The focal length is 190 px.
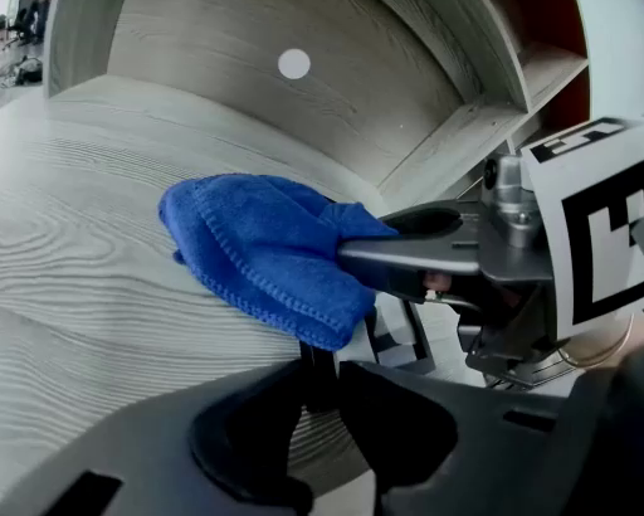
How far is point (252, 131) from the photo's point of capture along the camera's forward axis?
9.82 inches

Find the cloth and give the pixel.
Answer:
(266, 257)

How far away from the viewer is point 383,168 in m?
0.415

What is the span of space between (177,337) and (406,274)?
125mm

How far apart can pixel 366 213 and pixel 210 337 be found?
0.127 m

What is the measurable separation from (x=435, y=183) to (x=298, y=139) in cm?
27.5

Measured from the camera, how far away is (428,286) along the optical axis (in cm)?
9.6

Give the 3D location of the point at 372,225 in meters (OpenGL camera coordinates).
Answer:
(0.035, 0.022, -0.128)

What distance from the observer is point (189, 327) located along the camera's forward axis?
0.084 metres

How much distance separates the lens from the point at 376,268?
4.20 inches

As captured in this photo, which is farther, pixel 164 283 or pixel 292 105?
pixel 292 105

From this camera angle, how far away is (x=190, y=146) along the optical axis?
15.8cm

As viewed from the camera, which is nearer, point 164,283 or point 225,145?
point 164,283

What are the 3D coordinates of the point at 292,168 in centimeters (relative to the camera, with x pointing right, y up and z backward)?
(-4.1, 12.5, -25.1)

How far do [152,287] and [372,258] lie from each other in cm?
12.4

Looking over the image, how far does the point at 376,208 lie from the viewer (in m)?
0.366

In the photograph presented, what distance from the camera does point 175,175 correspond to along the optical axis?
0.424ft

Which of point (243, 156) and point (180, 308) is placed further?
point (243, 156)
